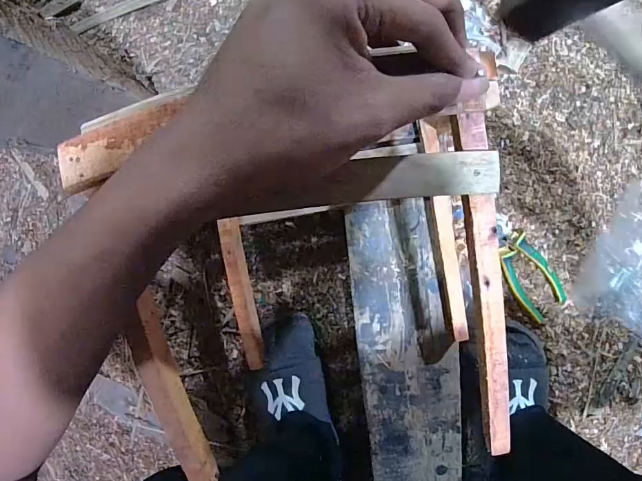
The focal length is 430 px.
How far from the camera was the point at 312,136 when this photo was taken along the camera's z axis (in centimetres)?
14.7

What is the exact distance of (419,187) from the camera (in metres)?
0.203

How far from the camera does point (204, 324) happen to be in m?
0.552

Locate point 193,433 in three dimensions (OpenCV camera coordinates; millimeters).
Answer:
(-90, 124, 254)

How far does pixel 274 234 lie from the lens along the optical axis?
533 mm

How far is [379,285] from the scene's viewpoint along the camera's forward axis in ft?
1.478

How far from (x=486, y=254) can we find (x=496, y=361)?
0.067m

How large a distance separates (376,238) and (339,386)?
21.0 cm

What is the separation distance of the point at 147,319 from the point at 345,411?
35.6cm

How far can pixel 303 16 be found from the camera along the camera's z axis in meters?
0.125

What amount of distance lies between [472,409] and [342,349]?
0.190m

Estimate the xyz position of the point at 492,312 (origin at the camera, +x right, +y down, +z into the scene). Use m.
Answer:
(0.095, 0.040, 0.221)

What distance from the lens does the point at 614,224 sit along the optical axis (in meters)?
0.457

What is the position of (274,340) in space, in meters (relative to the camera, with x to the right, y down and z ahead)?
(-0.062, 0.127, 0.537)

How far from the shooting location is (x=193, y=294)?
0.551 meters

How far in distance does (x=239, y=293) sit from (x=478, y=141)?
305mm

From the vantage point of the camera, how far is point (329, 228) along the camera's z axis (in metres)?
0.526

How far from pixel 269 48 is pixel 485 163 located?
12.2 cm
